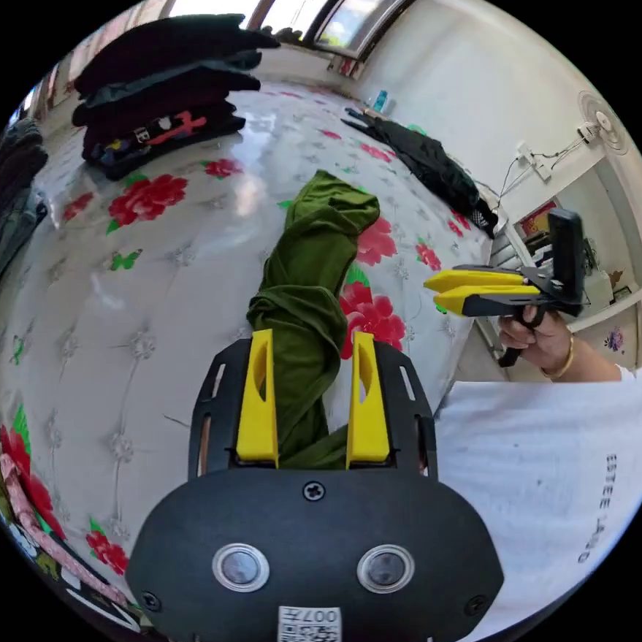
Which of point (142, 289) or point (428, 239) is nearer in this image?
point (142, 289)

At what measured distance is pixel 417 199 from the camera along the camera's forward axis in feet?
1.976

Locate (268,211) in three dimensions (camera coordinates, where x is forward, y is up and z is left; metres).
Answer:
(0.334, 0.197, 0.093)

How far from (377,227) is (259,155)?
0.342 metres

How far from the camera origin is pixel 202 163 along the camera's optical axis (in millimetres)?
333

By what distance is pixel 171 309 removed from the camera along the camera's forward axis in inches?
8.64

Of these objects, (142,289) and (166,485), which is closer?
(166,485)

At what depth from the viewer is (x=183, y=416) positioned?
18.2cm

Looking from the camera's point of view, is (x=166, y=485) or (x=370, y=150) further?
(x=370, y=150)

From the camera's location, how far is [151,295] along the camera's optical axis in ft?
0.705

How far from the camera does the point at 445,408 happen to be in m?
0.302

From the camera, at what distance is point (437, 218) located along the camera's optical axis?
0.602m

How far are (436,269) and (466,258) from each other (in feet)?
0.819

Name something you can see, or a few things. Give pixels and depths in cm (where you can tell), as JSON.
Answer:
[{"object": "flowered white bed", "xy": [148, 289], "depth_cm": 21.5}, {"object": "green vest", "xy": [316, 267]}]

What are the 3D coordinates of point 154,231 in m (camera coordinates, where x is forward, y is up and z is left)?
(0.245, 0.146, 0.262)

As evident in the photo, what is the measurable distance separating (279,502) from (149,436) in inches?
9.03

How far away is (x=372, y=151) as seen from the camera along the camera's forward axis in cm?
66.8

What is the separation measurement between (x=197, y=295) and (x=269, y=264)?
0.346 ft
